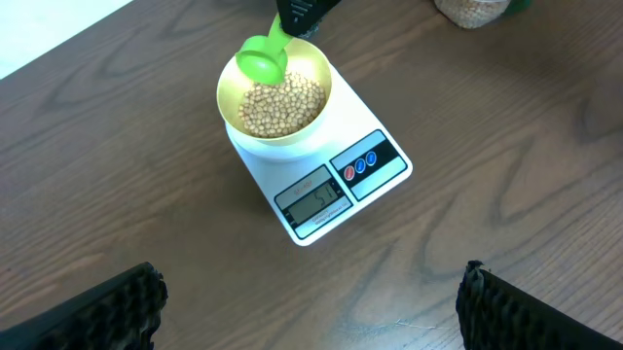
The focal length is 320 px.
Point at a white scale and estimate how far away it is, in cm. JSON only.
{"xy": [323, 175], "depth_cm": 34.2}
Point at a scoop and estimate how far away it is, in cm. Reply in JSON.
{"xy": [260, 56], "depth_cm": 26.6}
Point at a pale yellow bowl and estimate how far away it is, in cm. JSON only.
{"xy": [308, 62], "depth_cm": 34.1}
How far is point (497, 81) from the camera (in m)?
0.377
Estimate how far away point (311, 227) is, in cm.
33.0
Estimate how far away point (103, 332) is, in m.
0.070
